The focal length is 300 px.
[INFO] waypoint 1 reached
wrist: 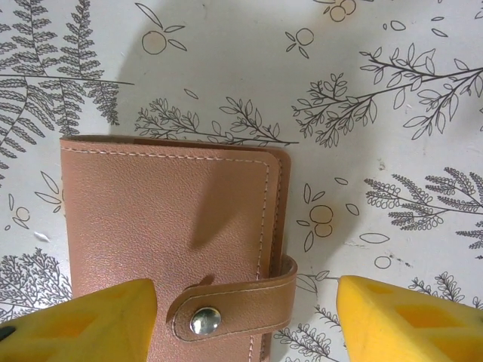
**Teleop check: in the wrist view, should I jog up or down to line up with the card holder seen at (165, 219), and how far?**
20 millimetres up

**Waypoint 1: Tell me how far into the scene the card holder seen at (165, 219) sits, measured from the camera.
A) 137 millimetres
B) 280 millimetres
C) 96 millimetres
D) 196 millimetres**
C)

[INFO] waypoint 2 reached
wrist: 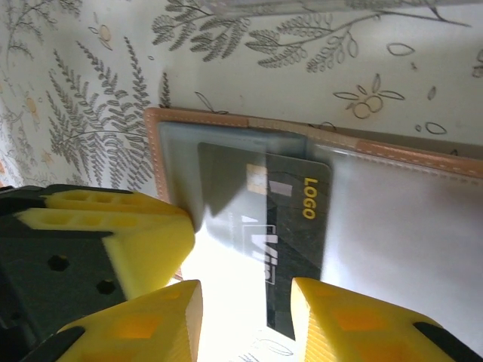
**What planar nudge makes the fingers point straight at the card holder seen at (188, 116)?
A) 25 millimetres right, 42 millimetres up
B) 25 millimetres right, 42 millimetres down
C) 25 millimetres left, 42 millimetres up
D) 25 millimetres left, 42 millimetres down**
C)

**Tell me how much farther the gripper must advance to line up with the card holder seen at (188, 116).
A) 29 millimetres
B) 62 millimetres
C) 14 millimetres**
B)

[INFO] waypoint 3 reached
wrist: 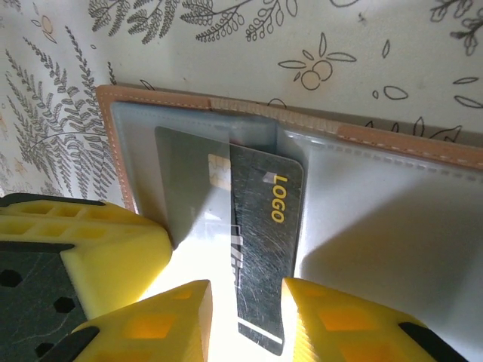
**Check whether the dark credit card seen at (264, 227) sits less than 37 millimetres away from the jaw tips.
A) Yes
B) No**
A)

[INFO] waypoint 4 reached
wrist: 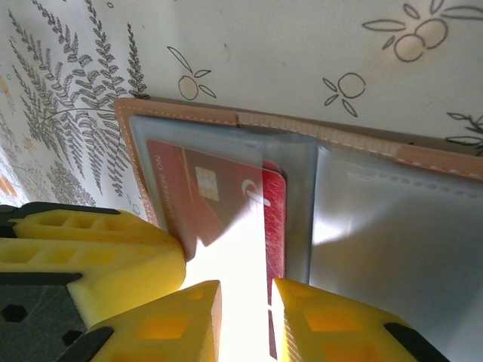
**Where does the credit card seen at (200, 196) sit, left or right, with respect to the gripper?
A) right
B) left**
B)

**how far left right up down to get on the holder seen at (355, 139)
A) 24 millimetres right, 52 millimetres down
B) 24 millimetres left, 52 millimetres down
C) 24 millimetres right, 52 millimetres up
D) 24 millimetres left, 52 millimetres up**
C)

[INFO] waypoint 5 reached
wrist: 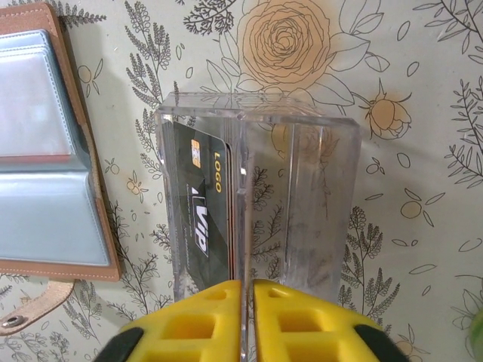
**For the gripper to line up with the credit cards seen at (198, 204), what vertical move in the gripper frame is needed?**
8 millimetres up

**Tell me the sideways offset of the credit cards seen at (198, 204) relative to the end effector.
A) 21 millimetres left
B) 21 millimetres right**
A)

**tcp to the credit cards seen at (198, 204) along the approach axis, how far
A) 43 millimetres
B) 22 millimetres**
A)

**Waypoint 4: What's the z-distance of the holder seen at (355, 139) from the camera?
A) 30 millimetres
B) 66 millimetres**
B)

